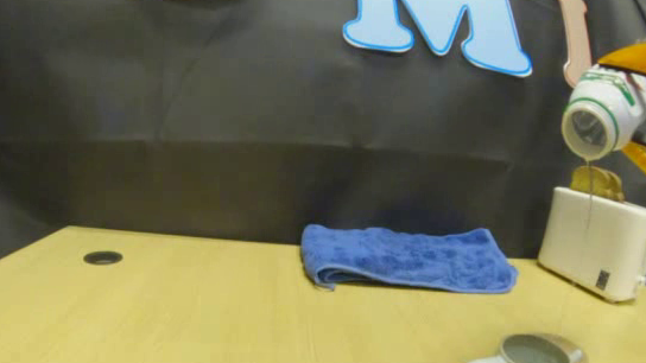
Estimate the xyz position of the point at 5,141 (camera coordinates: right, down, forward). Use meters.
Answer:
(-0.543, -0.102, 0.487)

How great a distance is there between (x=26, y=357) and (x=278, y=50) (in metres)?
0.593

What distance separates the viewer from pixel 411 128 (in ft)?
2.092

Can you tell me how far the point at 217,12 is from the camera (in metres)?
0.567

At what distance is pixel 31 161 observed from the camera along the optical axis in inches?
20.28

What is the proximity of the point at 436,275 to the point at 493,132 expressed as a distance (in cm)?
32.6

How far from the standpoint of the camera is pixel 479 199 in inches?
26.52

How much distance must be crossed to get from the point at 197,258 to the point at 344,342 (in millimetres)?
291

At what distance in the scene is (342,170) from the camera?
0.634m

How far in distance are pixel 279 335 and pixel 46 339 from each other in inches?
8.87

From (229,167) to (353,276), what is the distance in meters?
0.279

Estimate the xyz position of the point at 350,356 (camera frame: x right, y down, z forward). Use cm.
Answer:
(3.6, 18.0, 31.7)

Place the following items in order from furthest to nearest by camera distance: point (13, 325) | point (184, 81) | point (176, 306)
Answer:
point (184, 81)
point (176, 306)
point (13, 325)

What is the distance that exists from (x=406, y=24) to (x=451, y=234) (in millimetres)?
433

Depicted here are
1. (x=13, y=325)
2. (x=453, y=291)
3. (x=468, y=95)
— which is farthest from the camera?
(x=468, y=95)

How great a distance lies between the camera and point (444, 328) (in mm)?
396

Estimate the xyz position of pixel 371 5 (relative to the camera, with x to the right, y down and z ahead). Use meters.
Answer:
(0.111, -0.357, 0.616)

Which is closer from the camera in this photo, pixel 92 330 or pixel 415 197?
pixel 92 330

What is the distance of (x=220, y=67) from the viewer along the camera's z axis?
57.7 cm

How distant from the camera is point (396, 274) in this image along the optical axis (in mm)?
521

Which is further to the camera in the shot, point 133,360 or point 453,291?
point 453,291

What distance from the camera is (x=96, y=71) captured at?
52.2 cm

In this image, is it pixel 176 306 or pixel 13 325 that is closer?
pixel 13 325
